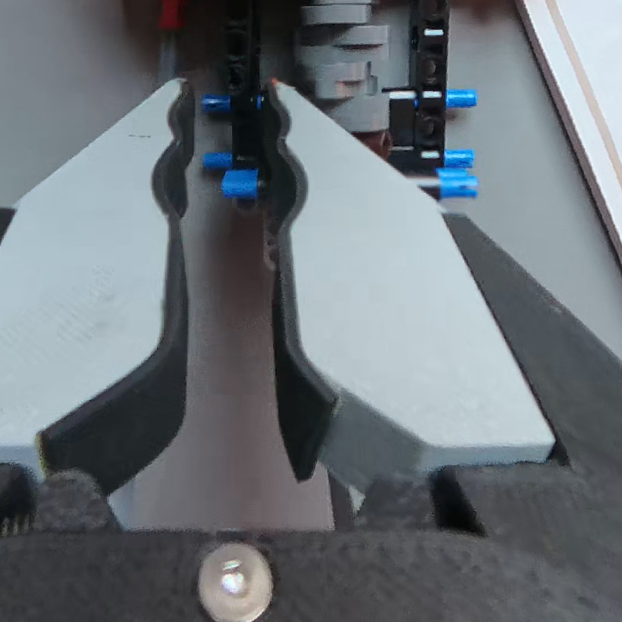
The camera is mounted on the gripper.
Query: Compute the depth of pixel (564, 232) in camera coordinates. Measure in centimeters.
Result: 18.8 centimeters or so.
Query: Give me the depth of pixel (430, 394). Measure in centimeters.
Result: Roughly 7.6 centimeters from the viewpoint.
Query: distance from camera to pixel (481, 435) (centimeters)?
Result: Somewhere near 7.3 centimeters.
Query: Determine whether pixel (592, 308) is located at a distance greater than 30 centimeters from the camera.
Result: Nope
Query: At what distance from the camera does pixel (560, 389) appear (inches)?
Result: Roughly 3.1 inches from the viewpoint.
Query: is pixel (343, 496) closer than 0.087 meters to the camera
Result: Nope
